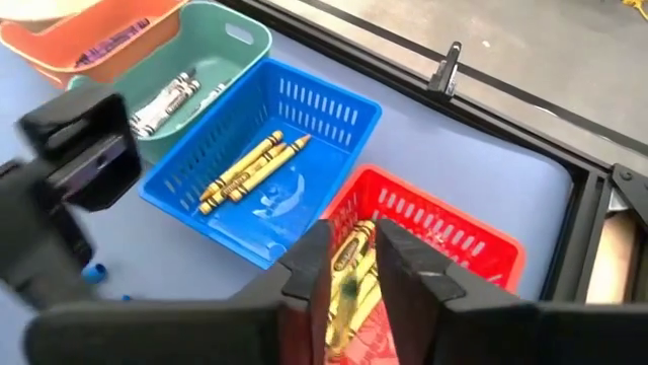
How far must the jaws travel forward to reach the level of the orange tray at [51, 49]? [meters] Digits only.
0.239
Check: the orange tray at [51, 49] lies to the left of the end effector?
Yes.
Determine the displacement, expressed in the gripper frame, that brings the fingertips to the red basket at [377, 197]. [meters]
0.028 to the right / 0.038 down / 0.120 forward
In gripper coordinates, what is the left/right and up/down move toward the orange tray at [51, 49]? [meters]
0.270 to the left / 0.064 up
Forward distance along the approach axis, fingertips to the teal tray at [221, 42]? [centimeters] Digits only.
26.2
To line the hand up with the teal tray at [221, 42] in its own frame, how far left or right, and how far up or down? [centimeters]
11.3 to the left / 7.1 up
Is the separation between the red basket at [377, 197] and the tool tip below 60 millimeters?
No.
